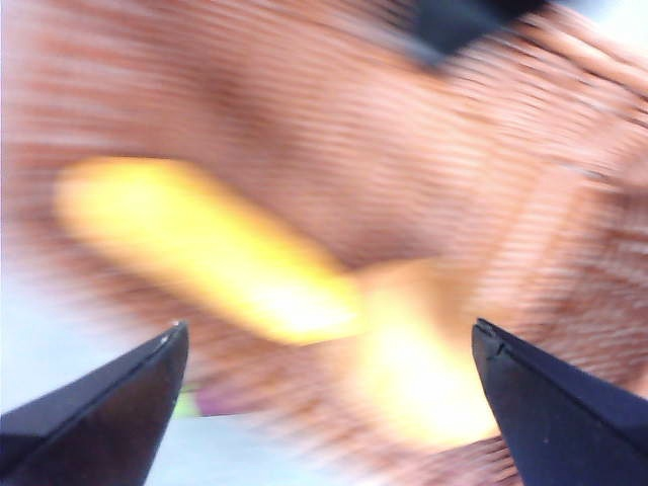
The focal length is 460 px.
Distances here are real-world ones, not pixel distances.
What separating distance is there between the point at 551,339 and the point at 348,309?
105 millimetres

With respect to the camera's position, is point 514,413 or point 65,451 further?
point 514,413

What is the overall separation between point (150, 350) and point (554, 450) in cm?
8.6

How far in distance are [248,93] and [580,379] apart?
193 millimetres

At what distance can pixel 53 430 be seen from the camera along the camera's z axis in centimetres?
6.9

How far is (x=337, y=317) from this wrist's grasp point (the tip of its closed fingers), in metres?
0.092

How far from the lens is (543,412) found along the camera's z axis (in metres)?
0.087

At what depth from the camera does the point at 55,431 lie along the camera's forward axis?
0.069 m

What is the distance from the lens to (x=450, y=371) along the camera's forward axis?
20.4 cm

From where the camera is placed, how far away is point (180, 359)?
0.106 meters

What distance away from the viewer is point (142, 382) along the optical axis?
96mm

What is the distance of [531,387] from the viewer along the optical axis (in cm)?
9.3

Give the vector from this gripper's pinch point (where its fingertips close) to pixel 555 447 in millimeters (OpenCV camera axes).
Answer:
(40, 9, -50)

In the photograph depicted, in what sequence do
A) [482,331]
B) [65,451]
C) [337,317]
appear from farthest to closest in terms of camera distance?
1. [337,317]
2. [482,331]
3. [65,451]

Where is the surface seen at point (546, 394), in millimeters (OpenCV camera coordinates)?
(41, 29, 88)

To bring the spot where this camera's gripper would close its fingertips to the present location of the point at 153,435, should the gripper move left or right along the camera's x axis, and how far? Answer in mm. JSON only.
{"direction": "left", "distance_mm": 38}

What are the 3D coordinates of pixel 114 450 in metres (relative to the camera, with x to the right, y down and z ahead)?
(-0.039, 0.037, 0.083)

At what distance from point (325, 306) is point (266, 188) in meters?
0.069

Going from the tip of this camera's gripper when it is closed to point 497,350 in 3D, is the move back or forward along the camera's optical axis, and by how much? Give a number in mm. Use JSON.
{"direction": "back", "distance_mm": 24}

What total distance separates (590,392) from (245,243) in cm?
17.2

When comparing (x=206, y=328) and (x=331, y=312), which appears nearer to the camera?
(x=331, y=312)

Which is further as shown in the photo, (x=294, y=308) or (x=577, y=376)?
(x=294, y=308)

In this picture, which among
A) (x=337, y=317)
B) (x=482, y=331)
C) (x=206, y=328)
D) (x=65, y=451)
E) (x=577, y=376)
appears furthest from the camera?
(x=206, y=328)

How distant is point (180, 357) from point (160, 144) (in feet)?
0.523

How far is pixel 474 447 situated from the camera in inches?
9.90

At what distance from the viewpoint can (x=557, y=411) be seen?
0.275ft

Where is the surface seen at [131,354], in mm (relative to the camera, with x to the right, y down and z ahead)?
(-45, 25, 104)
